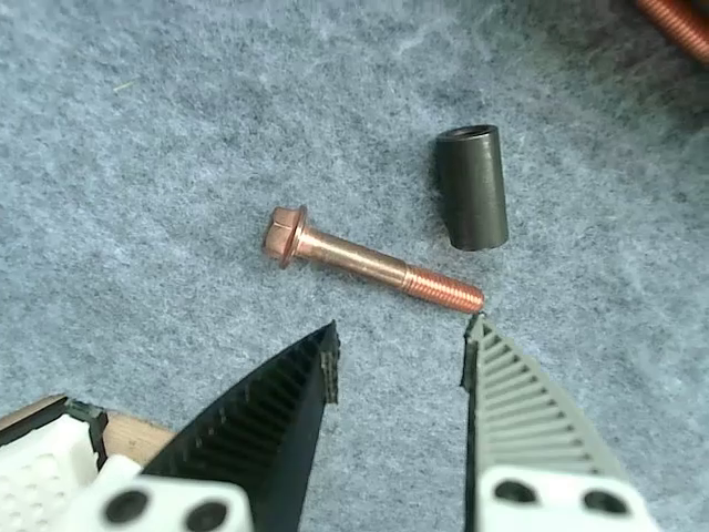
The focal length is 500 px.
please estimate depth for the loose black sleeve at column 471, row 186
145 millimetres
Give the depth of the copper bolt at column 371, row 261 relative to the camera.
160 millimetres
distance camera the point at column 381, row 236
166 millimetres
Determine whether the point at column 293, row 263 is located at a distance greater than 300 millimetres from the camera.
no
